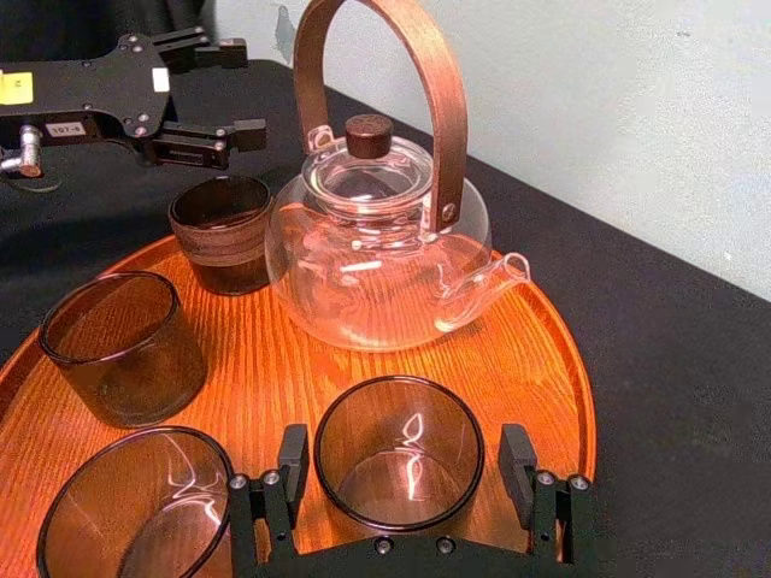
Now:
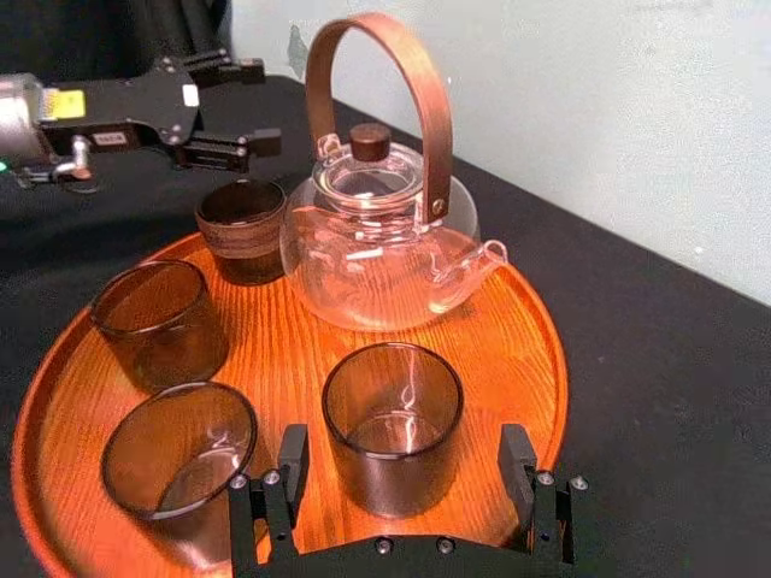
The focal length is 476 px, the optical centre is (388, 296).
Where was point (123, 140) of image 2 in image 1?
[81, 131]
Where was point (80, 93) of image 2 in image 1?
[28, 76]
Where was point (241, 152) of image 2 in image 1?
[219, 146]
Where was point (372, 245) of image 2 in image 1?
[371, 255]
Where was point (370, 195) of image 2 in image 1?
[368, 198]
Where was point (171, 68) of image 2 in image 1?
[139, 47]
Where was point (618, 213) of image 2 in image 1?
[637, 214]
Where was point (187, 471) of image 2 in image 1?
[156, 523]
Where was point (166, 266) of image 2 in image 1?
[132, 278]
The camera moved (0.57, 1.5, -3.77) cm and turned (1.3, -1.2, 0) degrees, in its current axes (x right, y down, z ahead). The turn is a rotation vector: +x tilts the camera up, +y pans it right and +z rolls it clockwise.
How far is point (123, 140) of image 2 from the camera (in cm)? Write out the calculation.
In image 1: (81, 131)
Lens distortion: small
Corrected for the turn = (81, 131) rotated by (-1.3, 1.2, 0) degrees = (97, 145)
Parallax in x = 97 − 123 = -26 px
Pixels from centre = 97 − 388 = -291 px
Depth = (focal length × move right − pixels from centre × move ahead) ÷ parallax = (476 × 0.57 − (-291) × (-3.77)) ÷ (-26) = (271.32 − 1097.07) ÷ (-26) = -825.75 ÷ (-26) = 31.8 cm
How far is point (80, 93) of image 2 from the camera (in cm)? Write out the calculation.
In image 1: (28, 76)
Lens distortion: small
Corrected for the turn = (28, 76) rotated by (-1.3, 1.2, 0) degrees = (47, 92)
Parallax in x = 47 − 80 = -33 px
Pixels from centre = 47 − 388 = -341 px
Depth = (focal length × move right − pixels from centre × move ahead) ÷ parallax = (476 × 0.57 − (-341) × (-3.77)) ÷ (-33) = (271.32 − 1285.57) ÷ (-33) = -1014.25 ÷ (-33) = 30.7 cm
